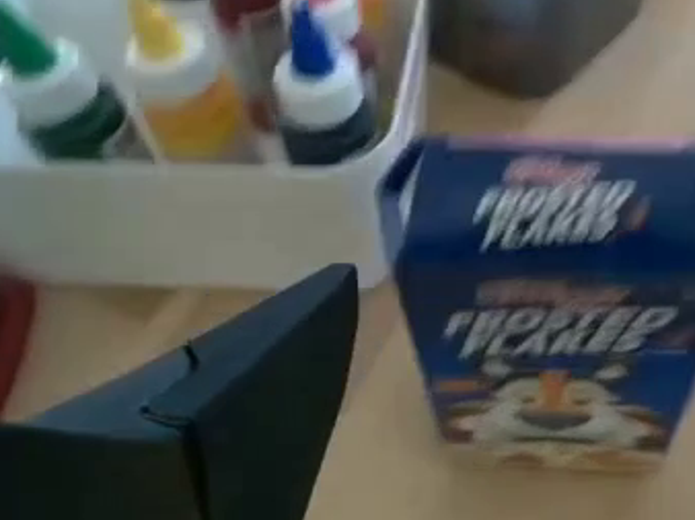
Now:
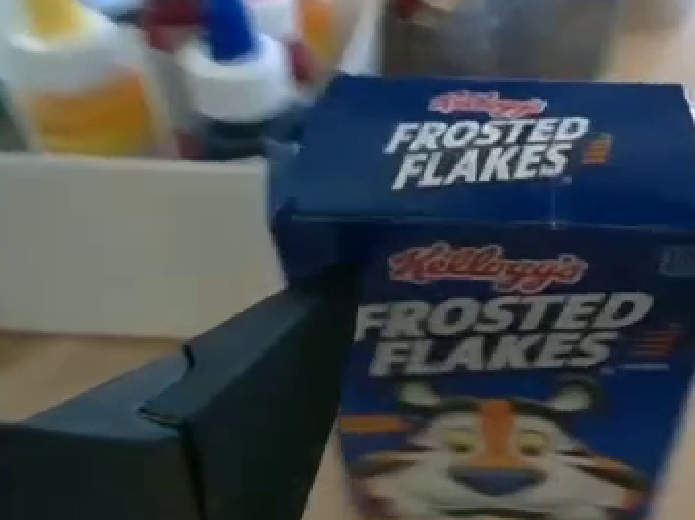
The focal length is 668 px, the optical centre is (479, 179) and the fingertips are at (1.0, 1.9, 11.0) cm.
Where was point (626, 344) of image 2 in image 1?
[655, 337]
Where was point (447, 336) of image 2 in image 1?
[519, 331]
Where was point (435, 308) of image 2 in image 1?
[511, 314]
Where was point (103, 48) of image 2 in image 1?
[202, 63]
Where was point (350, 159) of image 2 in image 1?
[450, 220]
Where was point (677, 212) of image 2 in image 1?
[693, 264]
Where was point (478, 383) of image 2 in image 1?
[541, 360]
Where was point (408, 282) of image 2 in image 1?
[491, 298]
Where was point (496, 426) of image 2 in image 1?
[554, 387]
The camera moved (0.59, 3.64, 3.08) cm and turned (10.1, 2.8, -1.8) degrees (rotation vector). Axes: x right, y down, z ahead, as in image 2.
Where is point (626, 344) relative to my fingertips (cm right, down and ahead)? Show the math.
Same point in image 1: (655, 337)
Lens distortion: small
Corrected for the turn = (655, 337) rotated by (-10.1, -2.8, 1.8) degrees = (623, 471)
Shift in y = 471 - 344 = 127 px
Pixels from centre = 471 - 179 = 292 px
Depth = (focal length * move down - pixels from centre * move ahead) / shift = (668 * 3.64 - 292 * 3.08) / 127 = (2431.52 - 899.36) / 127 = 1532.16 / 127 = 12.1 cm
Right of the camera = (x - centre x) * depth / focal length = (626 - 479) * 12.1 / 668 = 2.7 cm
Down from the camera = (y - centre y) * depth / focal length = (344 - 179) * 12.1 / 668 = 3.0 cm
Offset = (right, down, depth) - fingertips = (2.7, 3.0, 12.1) - (1.0, 1.9, 11.0) = (1.7, 1.1, 1.1) cm
Is that point where the fingertips would close? maybe
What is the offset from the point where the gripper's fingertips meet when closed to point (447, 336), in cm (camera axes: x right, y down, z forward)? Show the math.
Same point in image 1: (519, 331)
Lens distortion: small
Corrected for the turn = (519, 331) rotated by (-10.1, -2.8, 1.8) degrees = (481, 462)
Shift in y = 462 - 336 = 126 px
Pixels from centre = 462 - 179 = 283 px
Depth = (focal length * move down - pixels from centre * move ahead) / shift = (668 * 3.64 - 283 * 3.08) / 126 = (2431.52 - 871.64) / 126 = 1559.88 / 126 = 12.4 cm
Right of the camera = (x - centre x) * depth / focal length = (447 - 479) * 12.4 / 668 = -0.6 cm
Down from the camera = (y - centre y) * depth / focal length = (336 - 179) * 12.4 / 668 = 2.9 cm
Offset = (right, down, depth) - fingertips = (-0.6, 2.9, 12.4) - (1.0, 1.9, 11.0) = (-1.6, 1.0, 1.4) cm
Is that point where the fingertips would close? maybe
